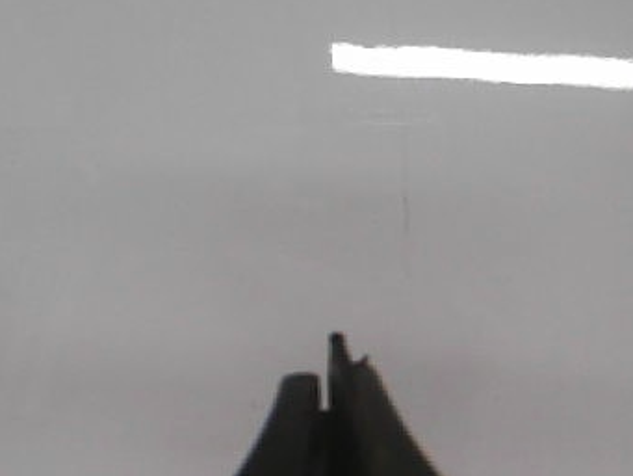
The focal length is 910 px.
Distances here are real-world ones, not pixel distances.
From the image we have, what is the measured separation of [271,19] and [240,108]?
1.28 inches

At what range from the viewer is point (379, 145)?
31.2 cm

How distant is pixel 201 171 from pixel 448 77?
3.60 inches

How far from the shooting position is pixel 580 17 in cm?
30.0

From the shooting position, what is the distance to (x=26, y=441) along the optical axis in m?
0.340

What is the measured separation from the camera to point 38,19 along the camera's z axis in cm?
31.9

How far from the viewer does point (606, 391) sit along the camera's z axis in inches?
12.50

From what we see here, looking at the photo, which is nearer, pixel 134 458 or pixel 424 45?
pixel 424 45

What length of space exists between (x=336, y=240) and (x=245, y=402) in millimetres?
67

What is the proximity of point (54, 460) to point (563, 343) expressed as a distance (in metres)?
0.187

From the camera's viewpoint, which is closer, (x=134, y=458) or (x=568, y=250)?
(x=568, y=250)

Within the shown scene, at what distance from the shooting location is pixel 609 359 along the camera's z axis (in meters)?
0.316

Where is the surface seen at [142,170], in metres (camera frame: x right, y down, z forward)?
(-0.062, -0.024, 0.322)

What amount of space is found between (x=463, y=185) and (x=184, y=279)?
10.3 centimetres

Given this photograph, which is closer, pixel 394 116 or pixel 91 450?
pixel 394 116

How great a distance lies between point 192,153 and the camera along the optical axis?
1.047 ft

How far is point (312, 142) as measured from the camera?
12.38 inches

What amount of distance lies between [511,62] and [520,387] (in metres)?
0.112

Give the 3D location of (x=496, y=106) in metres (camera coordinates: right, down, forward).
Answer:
(0.061, -0.044, 0.307)

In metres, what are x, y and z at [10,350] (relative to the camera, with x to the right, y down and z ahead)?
(-0.111, 0.040, 0.335)

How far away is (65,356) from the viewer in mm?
334
